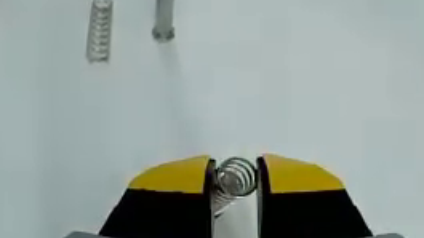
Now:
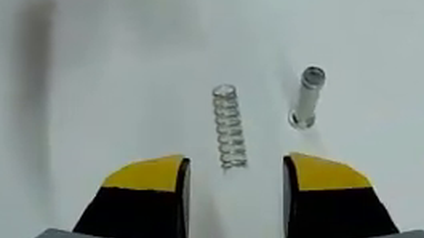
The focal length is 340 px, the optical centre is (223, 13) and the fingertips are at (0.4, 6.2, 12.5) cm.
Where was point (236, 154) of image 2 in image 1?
[100, 52]
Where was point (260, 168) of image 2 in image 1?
[119, 66]
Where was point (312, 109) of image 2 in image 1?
[170, 20]
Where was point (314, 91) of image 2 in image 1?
out of view
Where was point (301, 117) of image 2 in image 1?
[161, 30]
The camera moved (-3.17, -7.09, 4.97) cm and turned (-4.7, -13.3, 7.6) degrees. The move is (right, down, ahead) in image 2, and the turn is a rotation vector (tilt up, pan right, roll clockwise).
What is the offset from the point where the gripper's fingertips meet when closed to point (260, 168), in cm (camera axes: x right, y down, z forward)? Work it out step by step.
In image 1: (119, 66)
Lens distortion: too large to triangulate
Depth ≈ 18.6 cm
Right of the camera ≈ 2.2 cm
Down from the camera ≈ 9.2 cm
Offset = (right, down, depth) - fingertips = (2.2, 9.2, 18.6) - (0.4, 6.2, 12.5) = (1.8, 3.0, 6.1) cm
Would closing now pinch that exact spot? no
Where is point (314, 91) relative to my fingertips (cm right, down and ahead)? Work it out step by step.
In image 1: out of view, so can't triangulate
Depth ≈ 15.6 cm
Right of the camera ≈ 4.4 cm
Down from the camera ≈ 3.8 cm
Offset = (right, down, depth) - fingertips = (4.4, 3.8, 15.6) - (0.4, 6.2, 12.5) = (4.0, -2.4, 3.1) cm
Would closing now pinch that exact spot? no
